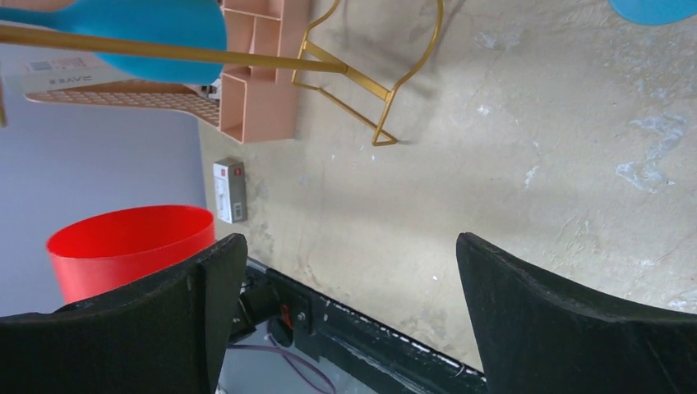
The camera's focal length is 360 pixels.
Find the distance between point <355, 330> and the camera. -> Approximately 536 mm.
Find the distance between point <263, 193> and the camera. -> Approximately 635 mm.
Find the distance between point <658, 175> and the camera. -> Approximately 268 mm.
